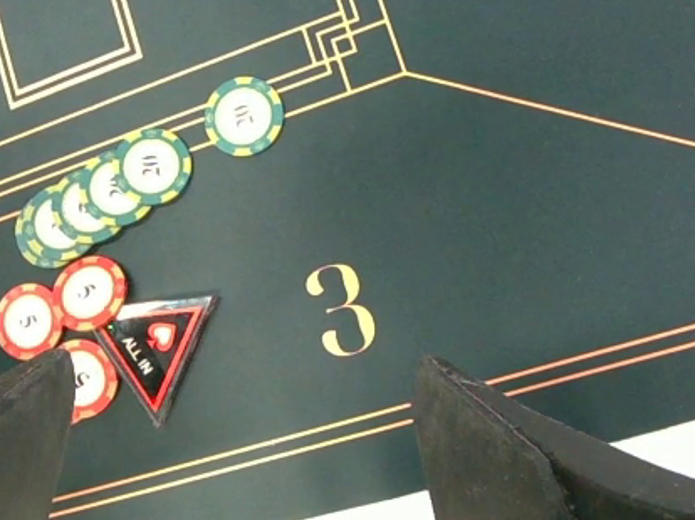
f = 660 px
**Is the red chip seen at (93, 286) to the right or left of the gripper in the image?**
Left.

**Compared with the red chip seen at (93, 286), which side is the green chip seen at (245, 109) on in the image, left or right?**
Right.

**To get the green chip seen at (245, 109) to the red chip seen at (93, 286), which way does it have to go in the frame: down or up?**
Down.

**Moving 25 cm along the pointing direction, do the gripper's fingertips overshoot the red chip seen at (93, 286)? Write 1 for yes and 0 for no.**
1

